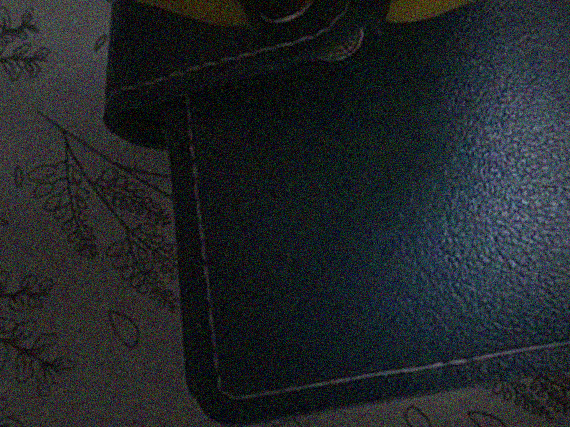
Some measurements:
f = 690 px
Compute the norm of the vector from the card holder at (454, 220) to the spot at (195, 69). 41 mm
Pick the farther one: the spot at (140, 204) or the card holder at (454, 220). the spot at (140, 204)
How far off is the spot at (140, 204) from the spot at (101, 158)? 11 mm
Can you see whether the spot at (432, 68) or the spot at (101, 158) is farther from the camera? the spot at (101, 158)
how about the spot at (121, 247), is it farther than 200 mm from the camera no
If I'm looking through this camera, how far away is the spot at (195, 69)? 97 mm
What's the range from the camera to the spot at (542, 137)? 93 mm
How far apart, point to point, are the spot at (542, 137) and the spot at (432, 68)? 18 mm
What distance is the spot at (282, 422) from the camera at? 103 mm
